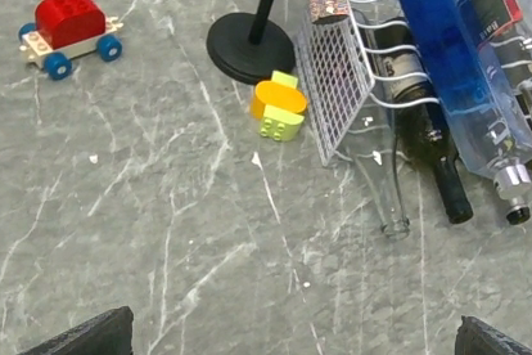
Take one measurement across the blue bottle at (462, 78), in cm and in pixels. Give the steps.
Actual size ≈ 7.8 cm
Edge pixels: (435, 91), (498, 62)
Size in the image = √((498 − 435)² + (91 − 62)²) = 69 px
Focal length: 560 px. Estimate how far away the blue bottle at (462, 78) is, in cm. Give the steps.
Depth = focal length × actual size / size in the image = 560 × 7.8 / 69 = 63.3 cm
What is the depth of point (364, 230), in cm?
65.1
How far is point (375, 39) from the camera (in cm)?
68.6
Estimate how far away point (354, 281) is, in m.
0.615
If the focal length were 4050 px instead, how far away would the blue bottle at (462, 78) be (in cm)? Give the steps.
Depth = focal length × actual size / size in the image = 4050 × 7.8 / 69 = 457.8 cm
